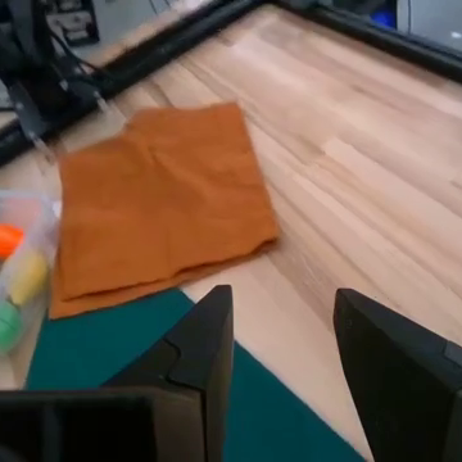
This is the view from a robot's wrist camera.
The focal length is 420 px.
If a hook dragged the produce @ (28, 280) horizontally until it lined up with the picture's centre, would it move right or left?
Right
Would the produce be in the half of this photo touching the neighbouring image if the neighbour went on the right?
No
